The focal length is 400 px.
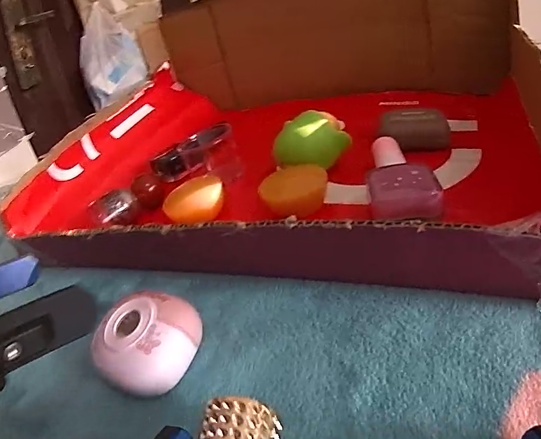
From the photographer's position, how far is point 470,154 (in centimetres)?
22.8

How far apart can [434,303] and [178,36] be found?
39.7 cm

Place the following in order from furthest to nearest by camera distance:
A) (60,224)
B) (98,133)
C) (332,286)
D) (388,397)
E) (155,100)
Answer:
(155,100) → (98,133) → (60,224) → (332,286) → (388,397)

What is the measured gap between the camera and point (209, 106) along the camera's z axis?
1.427ft

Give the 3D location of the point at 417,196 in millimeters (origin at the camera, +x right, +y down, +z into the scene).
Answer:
(65, -12, 170)

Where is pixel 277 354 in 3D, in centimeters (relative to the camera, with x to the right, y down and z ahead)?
(0.2, 5.2, 14.5)

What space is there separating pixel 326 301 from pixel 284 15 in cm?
30.2

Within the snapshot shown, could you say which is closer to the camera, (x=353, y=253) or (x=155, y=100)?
(x=353, y=253)

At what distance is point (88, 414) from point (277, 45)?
351mm

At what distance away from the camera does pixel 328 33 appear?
343mm

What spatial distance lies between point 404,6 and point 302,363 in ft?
1.016

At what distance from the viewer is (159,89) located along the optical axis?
1.354 feet

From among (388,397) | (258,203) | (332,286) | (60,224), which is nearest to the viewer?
(388,397)

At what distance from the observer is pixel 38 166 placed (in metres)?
0.292

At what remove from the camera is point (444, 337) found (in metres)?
0.128

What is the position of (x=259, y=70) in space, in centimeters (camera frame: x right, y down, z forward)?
(-1.8, -15.8, 39.7)

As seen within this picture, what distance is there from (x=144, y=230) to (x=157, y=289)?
0.046 m

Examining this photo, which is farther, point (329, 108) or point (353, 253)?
point (329, 108)

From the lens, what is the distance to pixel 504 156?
0.211m

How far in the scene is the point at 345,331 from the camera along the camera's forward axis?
0.473 feet

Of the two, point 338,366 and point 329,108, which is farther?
point 329,108

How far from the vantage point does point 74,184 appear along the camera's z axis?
0.321 meters
